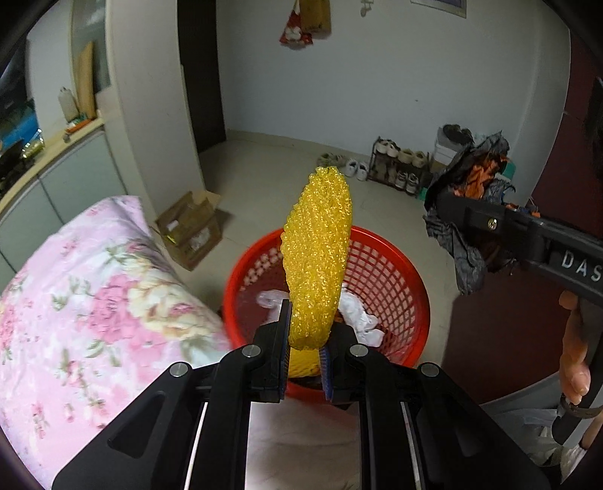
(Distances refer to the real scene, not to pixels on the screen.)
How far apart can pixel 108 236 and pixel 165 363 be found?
0.222 meters

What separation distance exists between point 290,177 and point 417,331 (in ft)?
5.063

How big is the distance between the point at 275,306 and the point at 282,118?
1.992 meters

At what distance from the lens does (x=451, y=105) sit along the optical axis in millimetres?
1112

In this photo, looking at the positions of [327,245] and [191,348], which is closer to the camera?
[327,245]

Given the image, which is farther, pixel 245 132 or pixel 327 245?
pixel 245 132

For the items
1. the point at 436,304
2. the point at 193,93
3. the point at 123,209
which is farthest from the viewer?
the point at 193,93

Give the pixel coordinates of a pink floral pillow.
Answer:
(86,287)

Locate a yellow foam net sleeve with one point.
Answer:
[319,257]

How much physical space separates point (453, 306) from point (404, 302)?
0.925m

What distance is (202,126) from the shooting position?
1836 millimetres

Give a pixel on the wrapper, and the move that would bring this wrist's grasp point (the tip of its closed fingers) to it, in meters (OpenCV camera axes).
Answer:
(475, 181), offset (0.099, -0.074, -0.030)

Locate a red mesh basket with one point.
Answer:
[396,274]

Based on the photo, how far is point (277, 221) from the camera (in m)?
1.293

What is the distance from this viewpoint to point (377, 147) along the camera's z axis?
4.672 ft

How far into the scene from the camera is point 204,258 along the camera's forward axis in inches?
43.53

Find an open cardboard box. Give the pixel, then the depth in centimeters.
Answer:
(192, 230), 96.8 centimeters

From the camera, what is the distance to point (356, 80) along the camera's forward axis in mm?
1325

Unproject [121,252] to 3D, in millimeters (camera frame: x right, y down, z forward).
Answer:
(-222, 3, 224)

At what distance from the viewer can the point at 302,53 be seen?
4.291 ft

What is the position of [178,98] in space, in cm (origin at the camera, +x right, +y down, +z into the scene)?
(-52.1, -64.8, 73.1)

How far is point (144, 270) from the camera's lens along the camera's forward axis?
0.212 m
